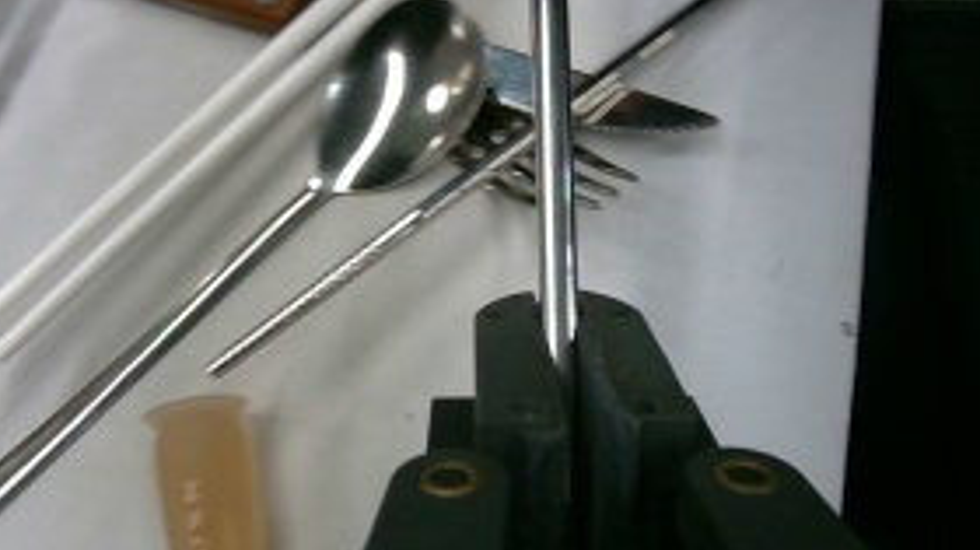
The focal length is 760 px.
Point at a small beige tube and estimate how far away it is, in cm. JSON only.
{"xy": [204, 439], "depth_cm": 15.0}
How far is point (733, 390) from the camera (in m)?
0.162
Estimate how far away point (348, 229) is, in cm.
18.2
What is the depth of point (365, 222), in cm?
18.2
